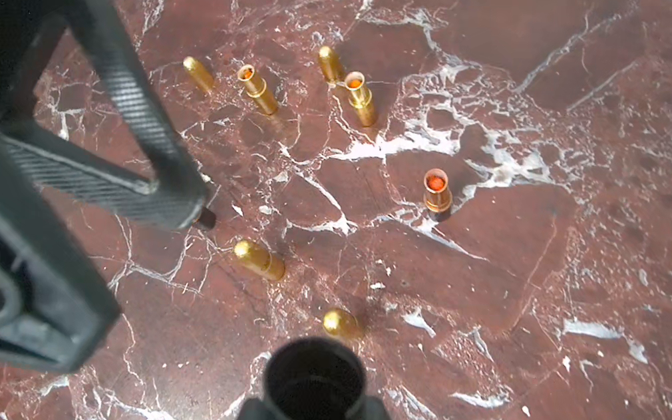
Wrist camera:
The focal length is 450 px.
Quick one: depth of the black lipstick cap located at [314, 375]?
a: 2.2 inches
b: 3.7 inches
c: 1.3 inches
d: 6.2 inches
b
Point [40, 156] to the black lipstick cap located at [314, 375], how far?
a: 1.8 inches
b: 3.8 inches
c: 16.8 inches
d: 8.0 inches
b
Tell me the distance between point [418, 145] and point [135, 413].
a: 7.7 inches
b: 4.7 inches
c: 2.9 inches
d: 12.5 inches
d
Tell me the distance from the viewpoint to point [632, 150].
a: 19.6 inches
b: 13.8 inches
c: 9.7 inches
b
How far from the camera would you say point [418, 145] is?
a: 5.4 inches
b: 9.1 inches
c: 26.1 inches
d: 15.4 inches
d
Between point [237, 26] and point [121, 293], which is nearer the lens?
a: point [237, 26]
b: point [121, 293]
b
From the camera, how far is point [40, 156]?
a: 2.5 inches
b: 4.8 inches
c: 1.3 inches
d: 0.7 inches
b
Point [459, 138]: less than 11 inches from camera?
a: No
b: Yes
a
